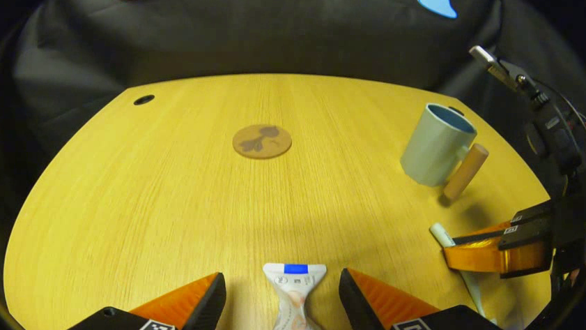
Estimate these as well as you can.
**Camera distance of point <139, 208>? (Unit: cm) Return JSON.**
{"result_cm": 21.1}

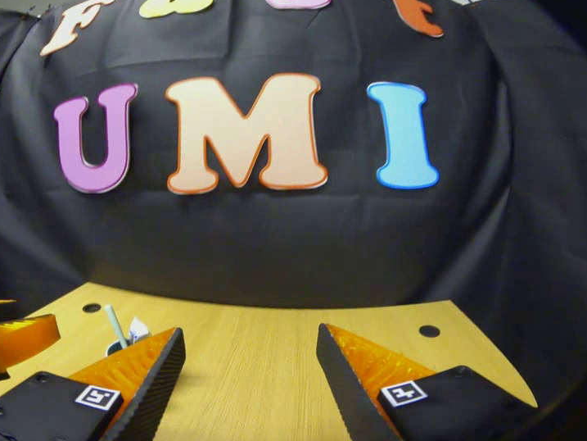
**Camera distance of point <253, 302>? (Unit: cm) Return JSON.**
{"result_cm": 71.0}

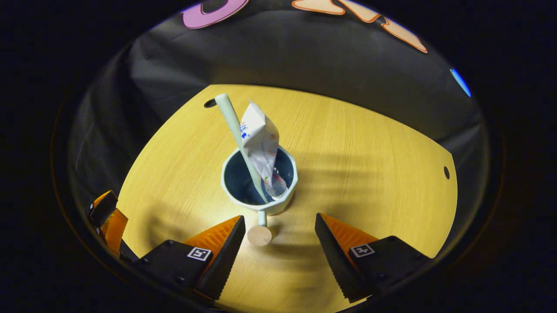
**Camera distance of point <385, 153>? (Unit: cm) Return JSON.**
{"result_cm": 27.3}

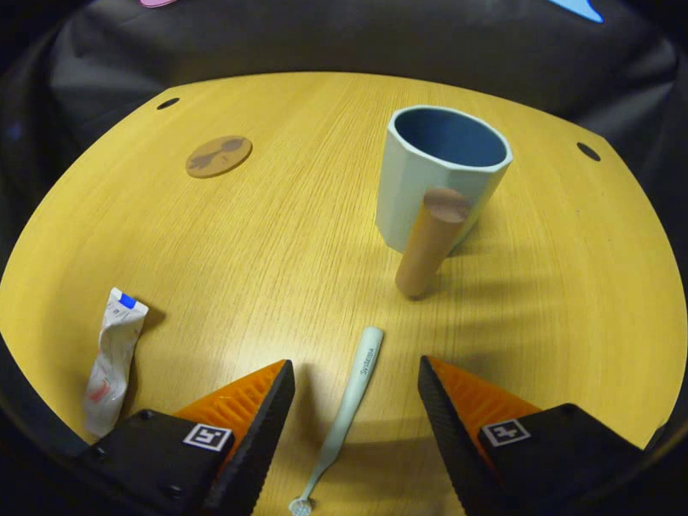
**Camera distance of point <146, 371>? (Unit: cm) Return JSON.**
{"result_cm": 16.8}

